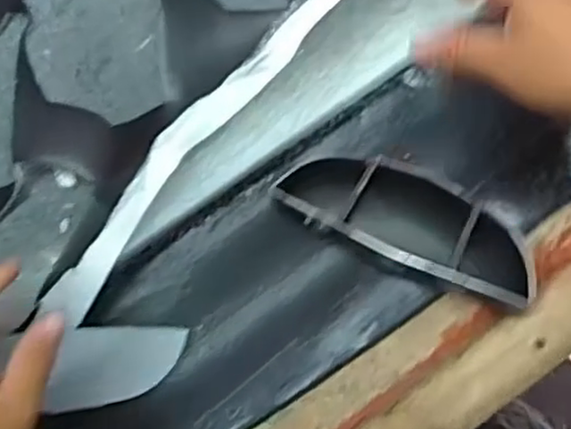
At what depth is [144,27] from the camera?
1.519 ft

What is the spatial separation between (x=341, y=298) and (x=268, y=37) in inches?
7.27

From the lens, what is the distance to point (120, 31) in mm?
469

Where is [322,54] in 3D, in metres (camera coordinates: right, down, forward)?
(0.025, -0.109, 0.470)

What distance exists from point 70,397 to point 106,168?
0.163 m

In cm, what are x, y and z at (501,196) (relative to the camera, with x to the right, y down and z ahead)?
(15.3, -1.3, 48.1)

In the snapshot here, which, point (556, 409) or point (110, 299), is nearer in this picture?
point (110, 299)

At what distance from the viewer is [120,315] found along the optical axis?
1.579 feet

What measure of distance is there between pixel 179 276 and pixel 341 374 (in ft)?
0.436

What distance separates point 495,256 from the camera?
0.438 m

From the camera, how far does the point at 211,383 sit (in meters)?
0.474

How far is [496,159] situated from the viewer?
488 millimetres

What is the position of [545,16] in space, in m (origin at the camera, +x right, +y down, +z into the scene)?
(0.141, -0.107, 0.369)

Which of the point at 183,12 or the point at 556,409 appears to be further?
the point at 556,409

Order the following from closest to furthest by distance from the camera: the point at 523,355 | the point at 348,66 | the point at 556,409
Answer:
the point at 523,355 < the point at 348,66 < the point at 556,409

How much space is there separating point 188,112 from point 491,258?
0.216 meters

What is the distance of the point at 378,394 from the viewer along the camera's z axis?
457 millimetres

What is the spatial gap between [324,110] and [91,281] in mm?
196

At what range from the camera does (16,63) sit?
0.467m

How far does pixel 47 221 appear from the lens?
1.502 feet

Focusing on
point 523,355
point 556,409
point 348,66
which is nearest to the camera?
point 523,355

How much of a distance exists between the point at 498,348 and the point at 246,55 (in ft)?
0.830
